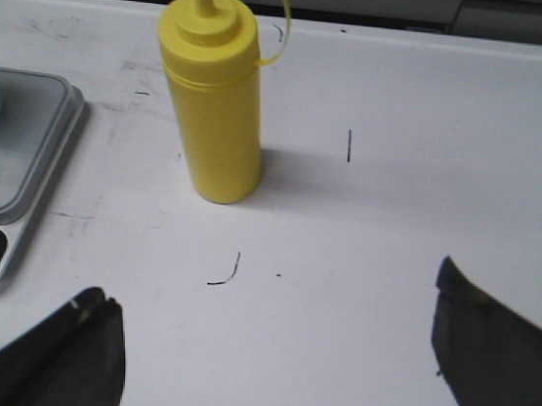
Quick check: how far is pixel (191,102) from pixel (77,50)?
[a] 267 millimeters
[b] 152 millimeters
[a]
Could you estimate how far pixel (58,22) is from the camera?
[a] 520 millimeters
[b] 823 millimeters
[a]
What is the depth value of pixel (352,71)?
[a] 495 millimeters
[b] 270 millimeters
[a]
Which sits in front relative to the camera, pixel (524,357) or pixel (259,260)?
[a] pixel (524,357)
[b] pixel (259,260)
[a]
how far pixel (524,357) from pixel (259,260)
[a] 457 millimeters
[b] 312 millimeters
[b]
What is the depth value of pixel (77,50)?
[a] 900 millimeters
[b] 500 millimeters
[b]
